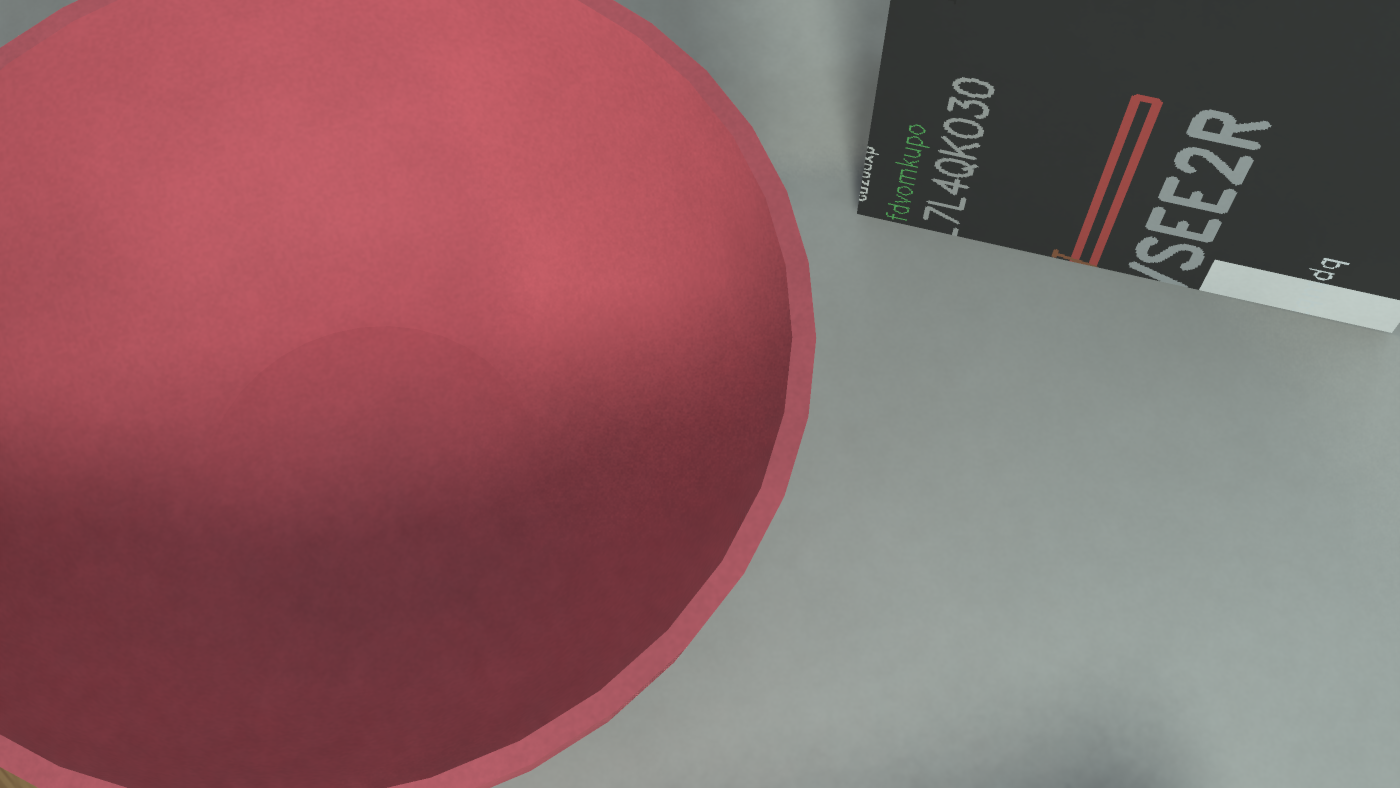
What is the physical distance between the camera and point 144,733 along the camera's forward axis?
0.223 metres

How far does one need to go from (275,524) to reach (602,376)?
0.173 feet

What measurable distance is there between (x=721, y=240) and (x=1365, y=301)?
103 millimetres

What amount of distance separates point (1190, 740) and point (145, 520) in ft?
0.504

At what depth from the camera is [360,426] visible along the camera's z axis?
26.2 centimetres

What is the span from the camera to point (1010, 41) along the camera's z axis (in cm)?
23.7

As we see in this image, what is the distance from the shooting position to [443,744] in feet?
0.739

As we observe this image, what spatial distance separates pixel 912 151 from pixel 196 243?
11.0cm

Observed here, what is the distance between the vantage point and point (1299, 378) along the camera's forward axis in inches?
10.68

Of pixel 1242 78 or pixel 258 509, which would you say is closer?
pixel 1242 78

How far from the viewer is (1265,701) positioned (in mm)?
248

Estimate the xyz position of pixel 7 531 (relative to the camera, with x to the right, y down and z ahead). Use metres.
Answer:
(-0.095, 0.019, 0.238)

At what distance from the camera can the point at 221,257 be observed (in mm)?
267

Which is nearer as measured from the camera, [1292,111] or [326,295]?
[1292,111]

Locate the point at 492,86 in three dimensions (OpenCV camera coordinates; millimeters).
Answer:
(-31, -46, 259)

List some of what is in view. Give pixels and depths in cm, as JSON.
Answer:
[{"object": "bowl", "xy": [373, 384], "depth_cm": 26.6}]

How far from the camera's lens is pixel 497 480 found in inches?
10.18

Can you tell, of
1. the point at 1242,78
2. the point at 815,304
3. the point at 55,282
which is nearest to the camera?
the point at 1242,78
